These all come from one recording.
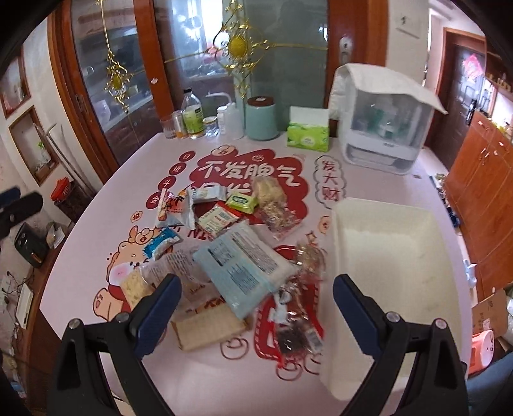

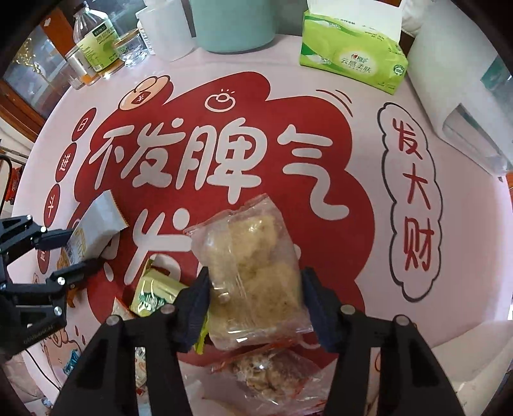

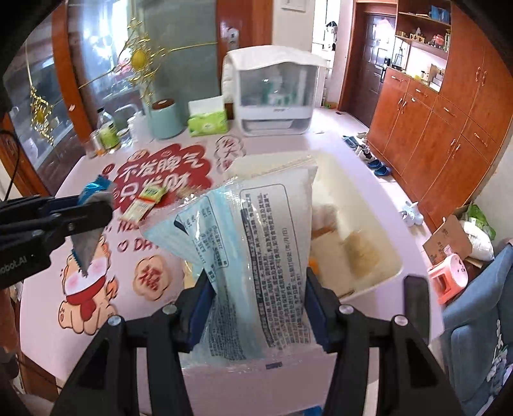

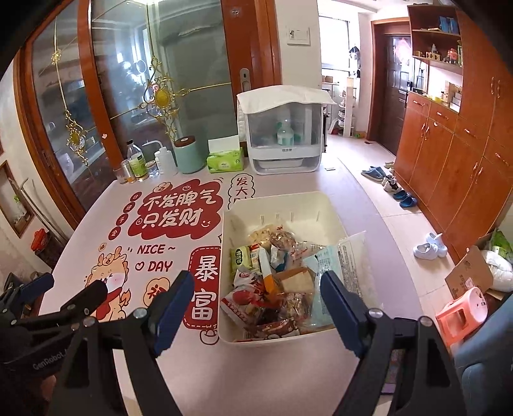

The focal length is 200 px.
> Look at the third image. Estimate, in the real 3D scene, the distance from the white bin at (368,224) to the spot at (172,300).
370 millimeters
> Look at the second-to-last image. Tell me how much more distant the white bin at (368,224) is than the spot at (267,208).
217 millimeters
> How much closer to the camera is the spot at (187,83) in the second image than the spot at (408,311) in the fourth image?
107 millimeters
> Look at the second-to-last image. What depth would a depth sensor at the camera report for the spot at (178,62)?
491 millimeters
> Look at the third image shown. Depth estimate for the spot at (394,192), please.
1500 millimeters
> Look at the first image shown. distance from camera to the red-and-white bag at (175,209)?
368 millimeters
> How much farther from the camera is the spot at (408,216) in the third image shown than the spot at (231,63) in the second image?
1057 millimeters
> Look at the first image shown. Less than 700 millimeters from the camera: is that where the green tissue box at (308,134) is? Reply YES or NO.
YES
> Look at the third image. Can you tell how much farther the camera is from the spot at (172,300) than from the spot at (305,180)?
191 millimeters
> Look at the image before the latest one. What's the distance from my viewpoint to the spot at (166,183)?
466 millimeters
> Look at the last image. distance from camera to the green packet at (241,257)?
390 millimeters
